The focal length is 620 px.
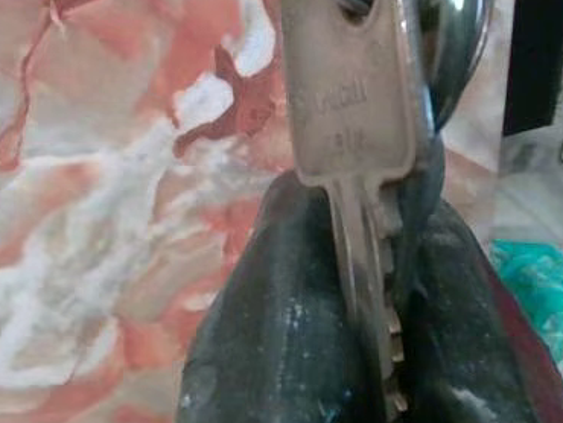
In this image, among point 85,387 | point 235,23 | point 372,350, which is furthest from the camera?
point 85,387

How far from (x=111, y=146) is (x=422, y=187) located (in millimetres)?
194

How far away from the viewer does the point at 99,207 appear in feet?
0.82

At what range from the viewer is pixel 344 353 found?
0.06 metres

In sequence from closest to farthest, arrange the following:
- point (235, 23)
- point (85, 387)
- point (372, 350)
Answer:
point (372, 350)
point (235, 23)
point (85, 387)

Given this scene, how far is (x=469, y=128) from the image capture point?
0.972 ft

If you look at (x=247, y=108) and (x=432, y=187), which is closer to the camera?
(x=432, y=187)

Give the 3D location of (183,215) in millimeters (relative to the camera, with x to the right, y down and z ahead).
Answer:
(-42, 1, 265)

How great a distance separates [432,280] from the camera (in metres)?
0.07

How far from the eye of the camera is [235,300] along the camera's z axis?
6.4cm

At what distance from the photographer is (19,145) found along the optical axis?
223 mm

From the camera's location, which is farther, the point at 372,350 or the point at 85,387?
the point at 85,387

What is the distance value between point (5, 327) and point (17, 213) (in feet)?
0.19

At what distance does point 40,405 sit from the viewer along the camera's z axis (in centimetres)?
29.5

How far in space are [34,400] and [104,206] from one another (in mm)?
108

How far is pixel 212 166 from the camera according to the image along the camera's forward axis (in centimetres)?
25.7

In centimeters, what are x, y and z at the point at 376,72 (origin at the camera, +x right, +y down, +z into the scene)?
(1.0, -1.4, 6.2)

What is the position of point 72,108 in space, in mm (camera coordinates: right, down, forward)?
(-77, -38, 223)

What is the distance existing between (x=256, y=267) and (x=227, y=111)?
7.33 inches

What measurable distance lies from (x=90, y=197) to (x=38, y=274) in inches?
1.62

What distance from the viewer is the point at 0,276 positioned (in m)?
0.25

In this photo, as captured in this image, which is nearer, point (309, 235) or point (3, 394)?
point (309, 235)
